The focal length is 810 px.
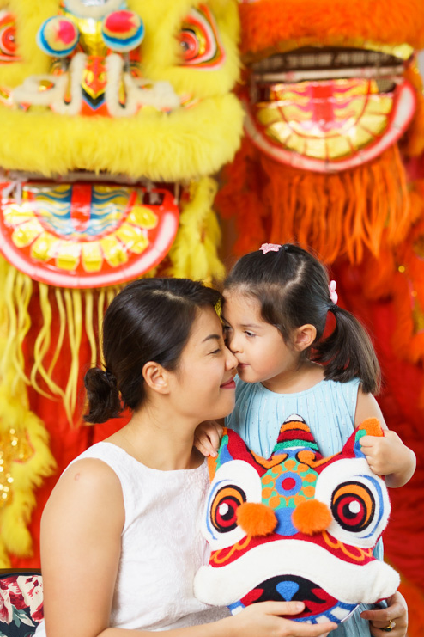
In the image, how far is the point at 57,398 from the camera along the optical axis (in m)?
1.85

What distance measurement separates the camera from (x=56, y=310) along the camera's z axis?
1855 millimetres

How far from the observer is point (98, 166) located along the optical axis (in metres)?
1.71

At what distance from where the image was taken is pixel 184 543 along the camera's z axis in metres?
1.17

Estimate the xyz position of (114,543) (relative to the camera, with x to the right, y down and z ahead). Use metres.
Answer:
(-0.13, 0.30, 1.08)

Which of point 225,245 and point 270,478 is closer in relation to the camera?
point 270,478

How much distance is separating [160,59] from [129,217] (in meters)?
0.36

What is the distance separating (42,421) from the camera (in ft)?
6.07

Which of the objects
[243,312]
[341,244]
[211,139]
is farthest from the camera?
[341,244]

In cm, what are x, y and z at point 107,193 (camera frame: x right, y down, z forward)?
(-24, -28, 184)

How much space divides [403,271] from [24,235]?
986mm

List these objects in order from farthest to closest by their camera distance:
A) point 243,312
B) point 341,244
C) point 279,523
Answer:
point 341,244, point 243,312, point 279,523

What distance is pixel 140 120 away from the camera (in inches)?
68.0

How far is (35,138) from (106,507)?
91 centimetres

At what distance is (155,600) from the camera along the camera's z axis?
3.64ft

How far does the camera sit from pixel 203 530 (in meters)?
1.12

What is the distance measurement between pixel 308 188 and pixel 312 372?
0.83 metres

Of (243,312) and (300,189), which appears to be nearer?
(243,312)

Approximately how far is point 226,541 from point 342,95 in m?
1.29

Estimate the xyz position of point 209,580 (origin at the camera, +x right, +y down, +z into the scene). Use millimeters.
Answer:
(-3, 343, 1064)

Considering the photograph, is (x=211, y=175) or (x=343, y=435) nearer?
(x=343, y=435)

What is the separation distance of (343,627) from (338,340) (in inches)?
17.4

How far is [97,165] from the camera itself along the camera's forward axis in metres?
1.71
